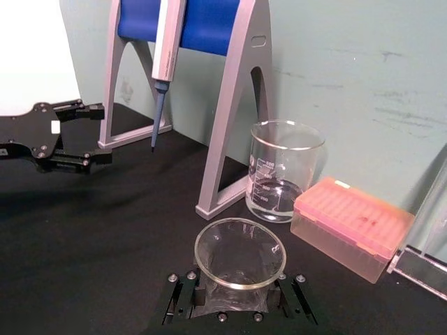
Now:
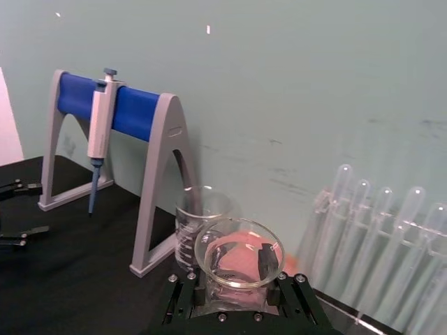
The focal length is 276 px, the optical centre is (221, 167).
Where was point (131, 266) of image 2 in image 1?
[197, 207]
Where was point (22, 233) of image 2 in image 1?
[85, 153]
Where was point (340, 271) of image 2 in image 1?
out of view
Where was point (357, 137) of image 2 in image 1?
out of view
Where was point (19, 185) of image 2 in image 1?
[81, 106]
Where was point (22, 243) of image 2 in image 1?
[84, 163]
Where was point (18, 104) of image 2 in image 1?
[78, 52]
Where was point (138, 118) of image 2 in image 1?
[214, 27]
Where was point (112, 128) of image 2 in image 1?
[181, 45]
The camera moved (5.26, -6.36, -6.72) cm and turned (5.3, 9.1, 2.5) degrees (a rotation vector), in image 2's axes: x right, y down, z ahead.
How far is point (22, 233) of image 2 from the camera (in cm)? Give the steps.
Match in image 1: (85, 153)
Lens distortion: small
Corrected for the turn = (85, 153) rotated by (-5.3, -9.1, -2.5) degrees = (25, 186)
Parallax in y = 186 - 233 = -47 px
Pixels from centre = 186 - 167 = 19 px
Depth = (focal length · move down - pixels from centre · move ahead) / parallax = (276 · (-6.36) - 19 · (-6.72)) / (-47) = (-1755.36 - (-127.68)) / (-47) = -1627.68 / (-47) = 34.6 cm
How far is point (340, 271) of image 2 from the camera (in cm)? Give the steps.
Match in image 1: out of view, so can't triangulate
Depth by eye ≈ 40.1 cm
